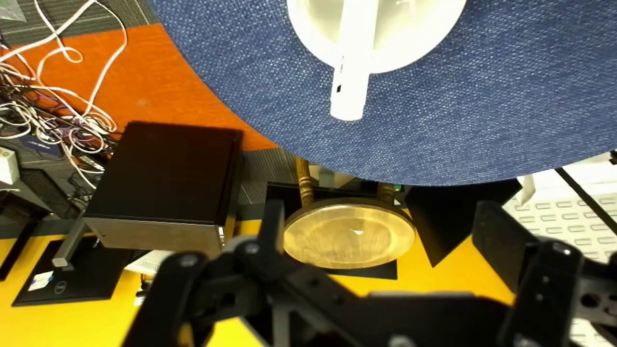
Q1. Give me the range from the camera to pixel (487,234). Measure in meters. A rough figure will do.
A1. 0.15

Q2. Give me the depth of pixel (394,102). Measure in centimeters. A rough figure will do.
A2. 38

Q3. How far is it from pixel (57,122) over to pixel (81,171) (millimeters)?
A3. 262

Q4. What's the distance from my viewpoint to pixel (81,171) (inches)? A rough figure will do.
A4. 60

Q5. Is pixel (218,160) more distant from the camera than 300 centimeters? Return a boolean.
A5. false

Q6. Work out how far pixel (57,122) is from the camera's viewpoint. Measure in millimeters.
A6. 1349

